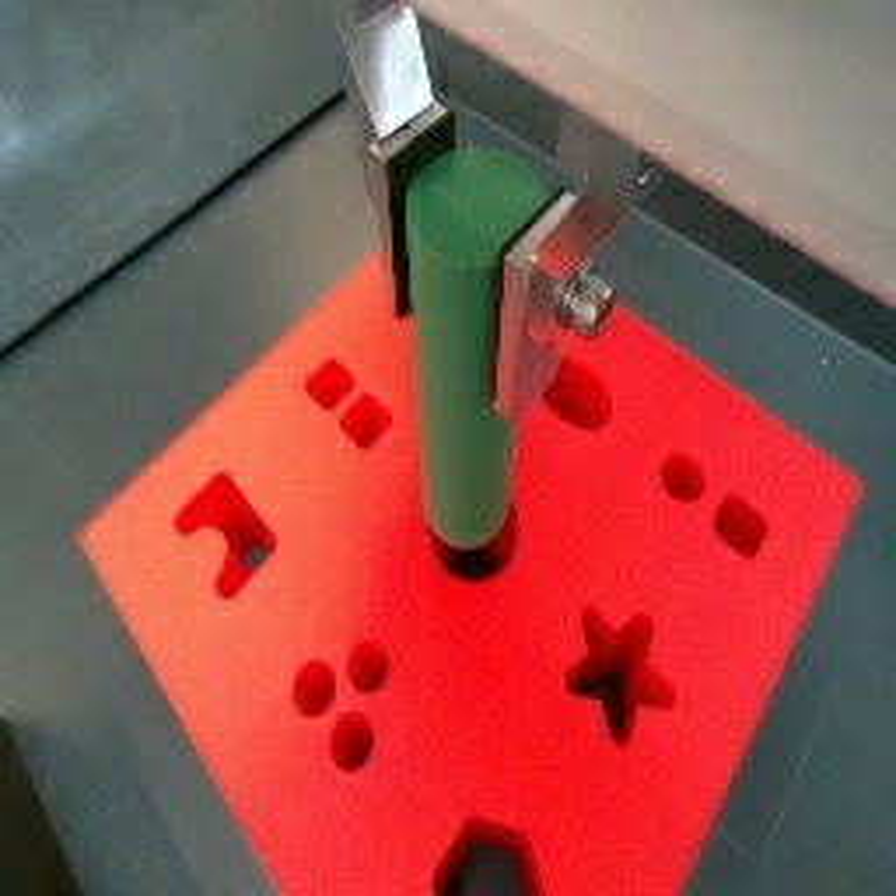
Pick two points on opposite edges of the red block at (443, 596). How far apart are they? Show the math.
Real size ≈ 24.4 cm
Edges: (151, 465), (751, 735)
Size in the image = √((751 − 151)² + (735 − 465)²) = 658 px
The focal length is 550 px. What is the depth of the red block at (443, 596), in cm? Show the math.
Depth = focal length × real size / size in the image = 550 × 24.4 / 658 = 20.4 cm
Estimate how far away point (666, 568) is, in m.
0.205
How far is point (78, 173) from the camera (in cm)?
35.3
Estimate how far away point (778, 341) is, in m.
0.315
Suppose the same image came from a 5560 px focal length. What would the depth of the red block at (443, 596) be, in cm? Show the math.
Depth = focal length × real size / size in the image = 5560 × 24.4 / 658 = 206.2 cm
